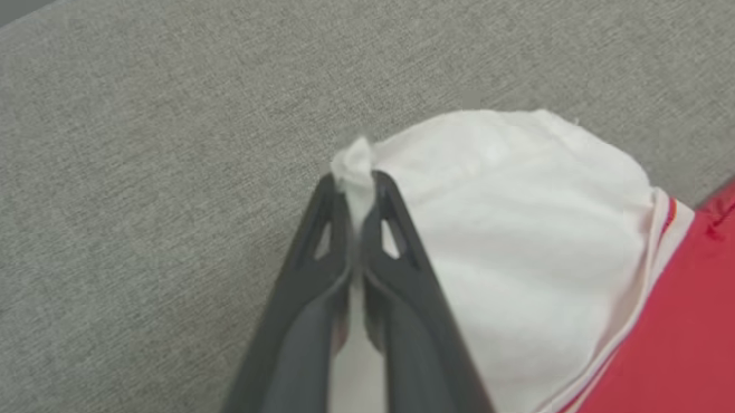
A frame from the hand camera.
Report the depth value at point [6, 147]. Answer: About 0.186 meters.
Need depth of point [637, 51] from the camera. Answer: About 0.215 meters.
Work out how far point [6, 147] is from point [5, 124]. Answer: About 0.010 meters.
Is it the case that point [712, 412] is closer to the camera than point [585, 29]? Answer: Yes.
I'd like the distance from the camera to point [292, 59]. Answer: About 0.202 meters.
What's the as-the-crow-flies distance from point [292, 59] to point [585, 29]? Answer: About 0.117 meters.
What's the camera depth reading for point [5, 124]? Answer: About 0.189 meters.
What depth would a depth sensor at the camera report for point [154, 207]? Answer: About 0.184 meters.
